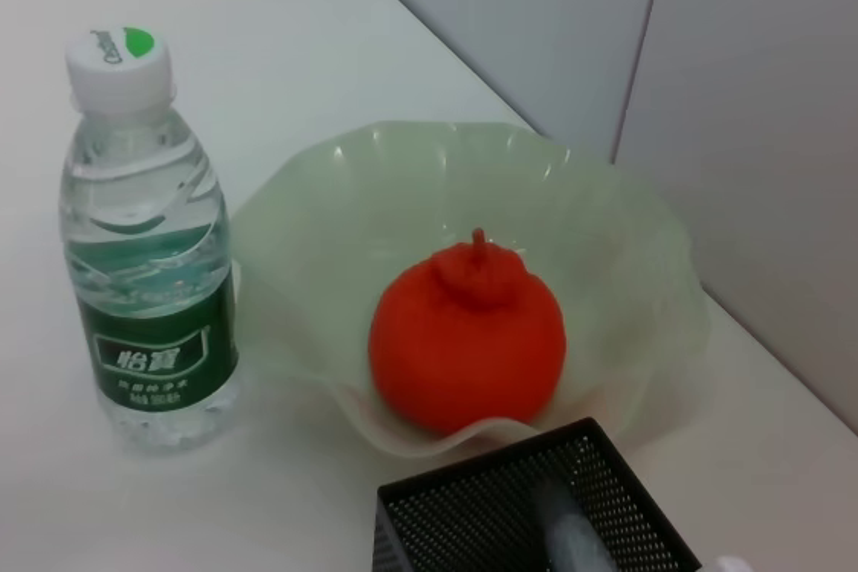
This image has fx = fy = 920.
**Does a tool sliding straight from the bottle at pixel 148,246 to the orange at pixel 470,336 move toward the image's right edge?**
Yes.

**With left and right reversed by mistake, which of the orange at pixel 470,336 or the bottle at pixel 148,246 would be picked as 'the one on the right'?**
The bottle.

